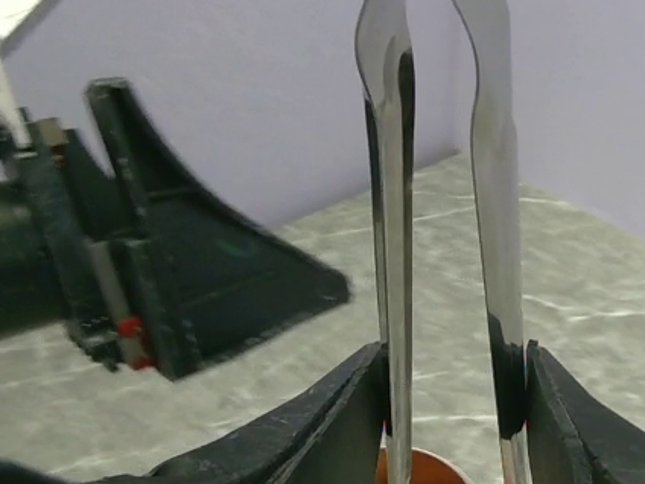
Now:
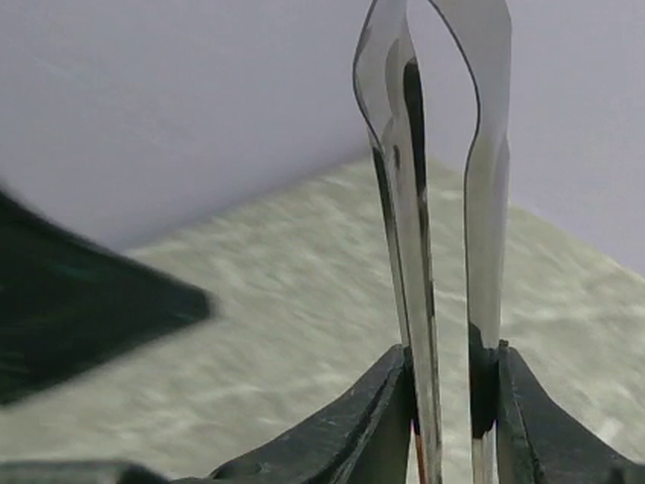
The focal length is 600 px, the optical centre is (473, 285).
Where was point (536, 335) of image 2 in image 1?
[613, 333]
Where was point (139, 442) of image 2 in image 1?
hidden
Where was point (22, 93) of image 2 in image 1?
hidden
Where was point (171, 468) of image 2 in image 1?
hidden
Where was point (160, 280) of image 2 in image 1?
[306, 262]
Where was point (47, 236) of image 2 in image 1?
[215, 216]
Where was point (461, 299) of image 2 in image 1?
[534, 299]
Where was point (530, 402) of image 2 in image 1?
on the gripper
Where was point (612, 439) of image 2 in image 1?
out of view
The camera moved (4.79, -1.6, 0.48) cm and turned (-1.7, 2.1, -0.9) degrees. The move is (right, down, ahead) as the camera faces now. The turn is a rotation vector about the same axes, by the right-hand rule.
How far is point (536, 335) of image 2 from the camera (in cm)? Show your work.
Match in image 1: (613, 333)
Lens distortion: small
Corrected for the turn = (613, 333) rotated by (1.7, -2.1, 0.9) degrees = (589, 317)
Parallax in x = 589 - 536 = 53 px
Pixels from centre = 589 - 473 = 116 px
Depth = (focal length * move right - pixels from centre * move ahead) / parallax = (600 * 4.79 - 116 * 0.48) / 53 = (2874 - 55.68) / 53 = 2818.32 / 53 = 53.2 cm
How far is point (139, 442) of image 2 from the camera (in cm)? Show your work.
Match in image 1: hidden, so can't triangulate
Depth: about 43.1 cm
